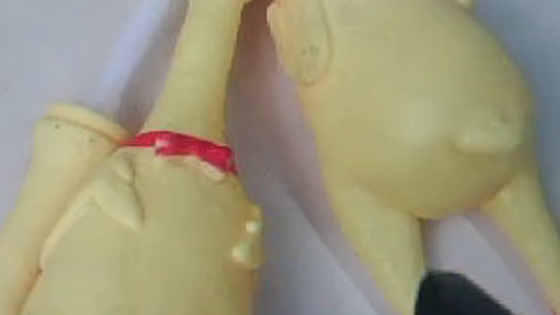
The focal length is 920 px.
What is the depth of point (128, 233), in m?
0.324
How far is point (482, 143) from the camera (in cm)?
33.9
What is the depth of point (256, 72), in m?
0.428
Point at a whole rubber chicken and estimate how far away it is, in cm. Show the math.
Position in the image: (418, 102)
Edges: (300, 86), (479, 24)
Size in pixels = sqrt((479 - 300)^2 + (86 - 24)^2) = 189 px
Physical size ≈ 7.4 cm
Distance from the camera = focal length * physical size / size in pixels = 920 * 7.4 / 189 = 36.0 cm
